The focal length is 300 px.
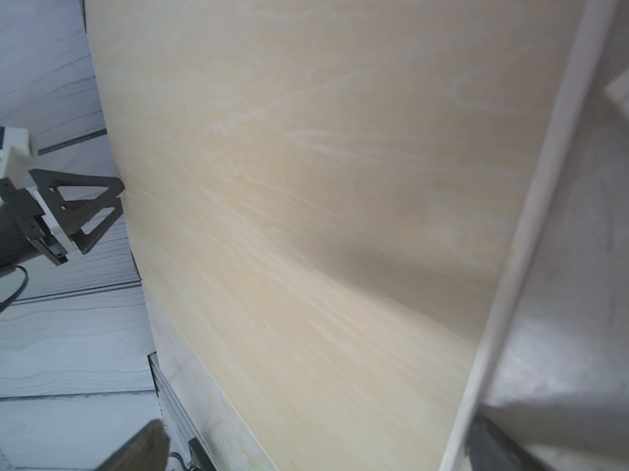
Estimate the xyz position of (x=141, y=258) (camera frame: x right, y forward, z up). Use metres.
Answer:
(-0.272, 0.476, -0.035)

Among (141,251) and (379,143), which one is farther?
(141,251)

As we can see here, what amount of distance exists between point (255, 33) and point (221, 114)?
0.156ft

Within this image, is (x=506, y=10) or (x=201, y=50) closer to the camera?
(x=506, y=10)

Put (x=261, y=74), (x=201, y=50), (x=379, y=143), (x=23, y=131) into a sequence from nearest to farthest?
(x=379, y=143)
(x=261, y=74)
(x=201, y=50)
(x=23, y=131)

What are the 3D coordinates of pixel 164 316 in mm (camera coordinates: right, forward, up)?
(-219, 437, -111)

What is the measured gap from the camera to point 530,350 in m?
0.076

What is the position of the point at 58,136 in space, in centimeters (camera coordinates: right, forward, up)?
(-35.1, 42.7, 12.6)

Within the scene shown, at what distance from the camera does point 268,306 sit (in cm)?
17.4

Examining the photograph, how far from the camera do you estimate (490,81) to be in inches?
2.82

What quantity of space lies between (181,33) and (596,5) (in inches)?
7.70

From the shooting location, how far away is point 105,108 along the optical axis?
0.413 metres

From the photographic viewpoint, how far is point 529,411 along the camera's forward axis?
7.9cm

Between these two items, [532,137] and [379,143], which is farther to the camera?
[379,143]

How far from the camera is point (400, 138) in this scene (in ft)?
0.300

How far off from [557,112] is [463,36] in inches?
1.09

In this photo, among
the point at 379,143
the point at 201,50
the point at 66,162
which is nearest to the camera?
the point at 379,143

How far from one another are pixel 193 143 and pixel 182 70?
40 mm

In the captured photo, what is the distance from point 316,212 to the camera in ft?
0.412

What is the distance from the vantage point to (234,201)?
177 millimetres

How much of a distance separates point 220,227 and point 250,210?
0.045 m

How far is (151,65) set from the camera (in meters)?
0.237

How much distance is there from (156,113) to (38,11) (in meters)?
0.290
